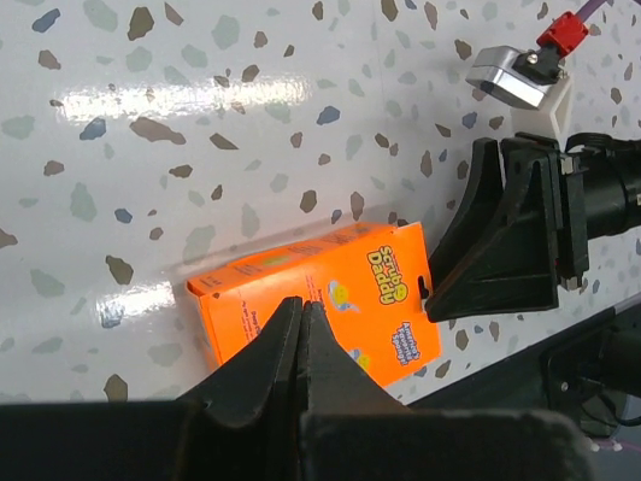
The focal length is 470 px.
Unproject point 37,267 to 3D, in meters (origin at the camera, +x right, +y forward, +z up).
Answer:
(-0.149, 0.249, -0.014)

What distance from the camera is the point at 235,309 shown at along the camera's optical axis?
0.846ft

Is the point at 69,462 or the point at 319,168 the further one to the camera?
the point at 319,168

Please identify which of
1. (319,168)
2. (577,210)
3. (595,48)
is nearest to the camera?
(577,210)

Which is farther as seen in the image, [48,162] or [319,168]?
[319,168]

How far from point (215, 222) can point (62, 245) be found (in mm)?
85

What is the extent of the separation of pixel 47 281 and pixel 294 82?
7.43 inches

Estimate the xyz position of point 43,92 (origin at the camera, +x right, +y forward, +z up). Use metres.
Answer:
(-0.143, 0.242, 0.077)

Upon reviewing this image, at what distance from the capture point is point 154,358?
283 mm

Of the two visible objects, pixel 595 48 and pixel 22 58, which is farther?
pixel 595 48

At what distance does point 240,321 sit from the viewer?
10.24 inches

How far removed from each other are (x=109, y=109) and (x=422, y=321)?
0.776 ft

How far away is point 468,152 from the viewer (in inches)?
15.28

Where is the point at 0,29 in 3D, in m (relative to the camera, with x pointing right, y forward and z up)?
(-0.159, 0.231, 0.105)

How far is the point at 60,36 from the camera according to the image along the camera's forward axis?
0.24 meters

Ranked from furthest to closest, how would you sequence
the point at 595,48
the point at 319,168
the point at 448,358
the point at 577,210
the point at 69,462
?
the point at 595,48 → the point at 448,358 → the point at 319,168 → the point at 577,210 → the point at 69,462

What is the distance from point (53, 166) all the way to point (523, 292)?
285 millimetres

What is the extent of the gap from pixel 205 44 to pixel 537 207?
22.1 cm

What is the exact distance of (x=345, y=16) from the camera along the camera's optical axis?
32.1cm

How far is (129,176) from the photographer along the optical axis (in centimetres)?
26.6

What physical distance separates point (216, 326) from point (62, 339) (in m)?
0.09

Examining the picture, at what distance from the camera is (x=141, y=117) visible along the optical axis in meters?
0.27

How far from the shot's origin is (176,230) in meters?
0.28
